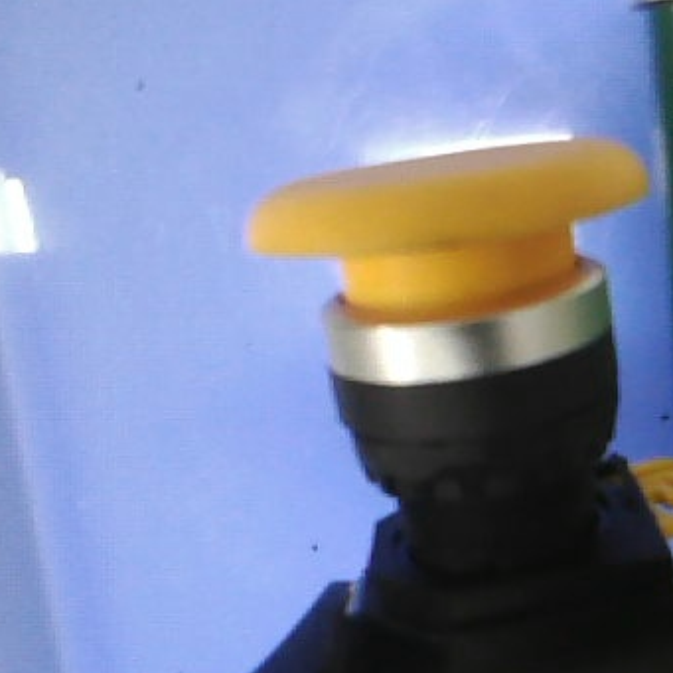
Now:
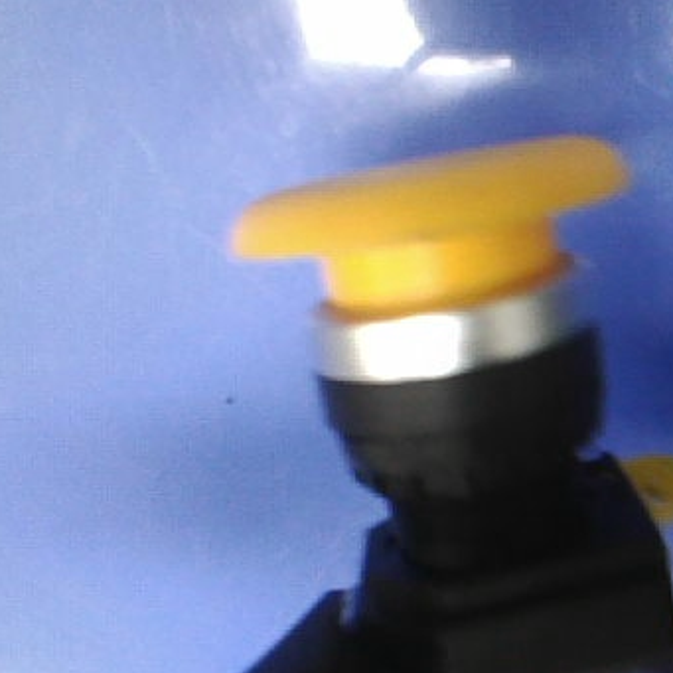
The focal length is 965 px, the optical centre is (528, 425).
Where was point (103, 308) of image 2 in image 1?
[207, 289]
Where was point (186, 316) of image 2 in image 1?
[251, 293]
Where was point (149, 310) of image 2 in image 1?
[231, 290]
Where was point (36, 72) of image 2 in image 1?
[185, 163]
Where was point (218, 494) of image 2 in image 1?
[262, 401]
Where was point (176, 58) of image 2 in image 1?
[255, 156]
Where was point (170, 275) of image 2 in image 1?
[244, 270]
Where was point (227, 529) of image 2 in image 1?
[267, 424]
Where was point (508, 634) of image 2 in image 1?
moved
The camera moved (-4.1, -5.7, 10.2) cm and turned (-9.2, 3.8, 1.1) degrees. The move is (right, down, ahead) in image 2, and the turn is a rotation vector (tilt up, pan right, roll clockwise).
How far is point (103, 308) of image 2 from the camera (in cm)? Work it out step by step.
Match in image 1: (207, 289)
Lens distortion: small
With the camera's turn undone = (207, 289) rotated by (9.2, -3.8, -1.1) degrees = (116, 127)
Parallax in y = 127 - 308 = -181 px
Pixels from centre = 127 - 425 = -298 px
Depth = (focal length * move down - pixels from centre * move ahead) / parallax = (965 * (-5.7) - (-298) * 10.2) / (-181) = (-5500.5 - (-3039.6)) / (-181) = -2460.9 / (-181) = 13.6 cm
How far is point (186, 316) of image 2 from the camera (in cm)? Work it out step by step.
Match in image 1: (251, 293)
Lens distortion: small
With the camera's turn undone = (251, 293) rotated by (9.2, -3.8, -1.1) degrees = (165, 132)
Parallax in y = 132 - 316 = -184 px
Pixels from centre = 132 - 425 = -293 px
Depth = (focal length * move down - pixels from centre * move ahead) / parallax = (965 * (-5.7) - (-293) * 10.2) / (-184) = (-5500.5 - (-2988.6)) / (-184) = -2511.9 / (-184) = 13.7 cm
